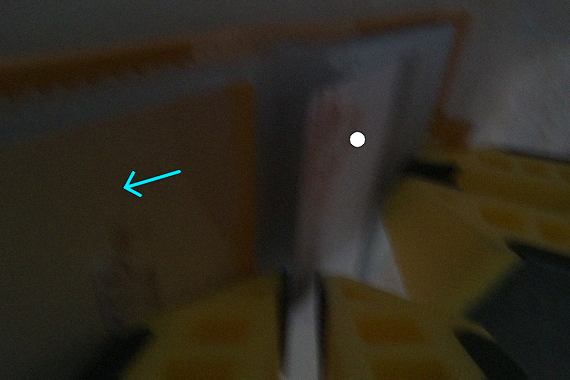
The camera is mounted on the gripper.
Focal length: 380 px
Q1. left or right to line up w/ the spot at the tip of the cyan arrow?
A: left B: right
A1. A

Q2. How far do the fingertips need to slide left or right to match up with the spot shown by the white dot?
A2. Right by 1.3cm

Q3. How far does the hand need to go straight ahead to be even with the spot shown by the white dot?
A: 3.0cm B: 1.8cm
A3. B

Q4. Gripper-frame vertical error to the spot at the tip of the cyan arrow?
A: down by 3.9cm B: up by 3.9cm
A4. B

